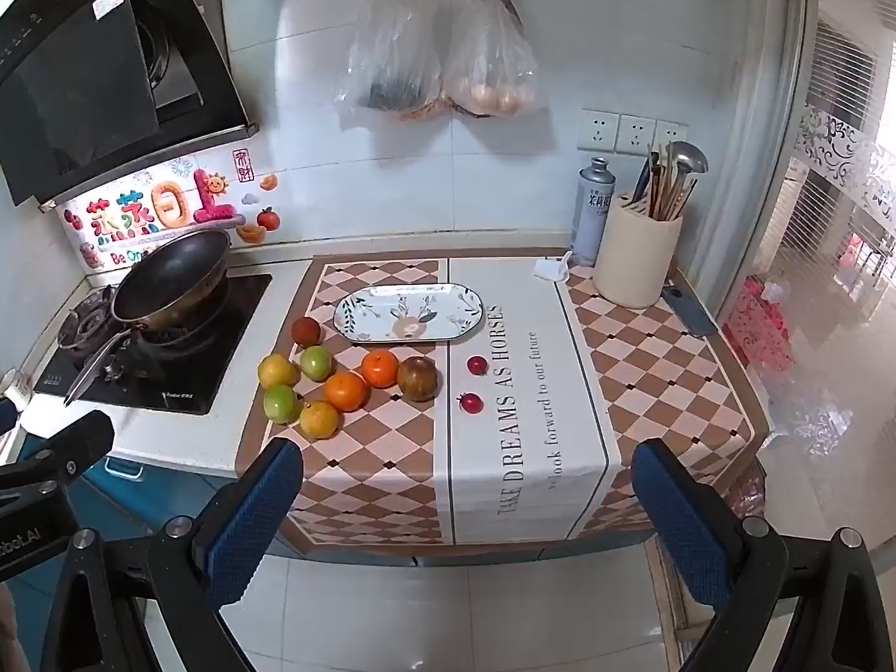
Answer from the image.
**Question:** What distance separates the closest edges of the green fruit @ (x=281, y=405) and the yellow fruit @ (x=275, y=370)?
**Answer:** Roughly 24 millimetres

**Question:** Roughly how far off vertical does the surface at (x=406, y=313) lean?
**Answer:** Roughly 90°

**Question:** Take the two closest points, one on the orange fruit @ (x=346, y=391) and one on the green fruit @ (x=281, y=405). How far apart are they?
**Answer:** Roughly 45 millimetres

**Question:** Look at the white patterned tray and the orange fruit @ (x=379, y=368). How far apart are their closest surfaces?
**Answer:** Roughly 78 millimetres

